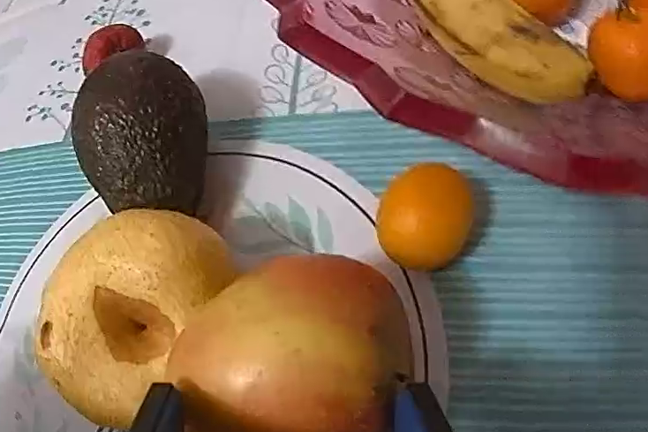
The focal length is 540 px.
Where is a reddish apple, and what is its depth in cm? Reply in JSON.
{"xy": [289, 366], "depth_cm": 11.6}
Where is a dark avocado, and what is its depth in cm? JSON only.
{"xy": [137, 115], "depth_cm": 19.0}
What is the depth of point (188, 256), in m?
0.15
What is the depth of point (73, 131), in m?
0.21
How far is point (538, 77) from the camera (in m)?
0.16
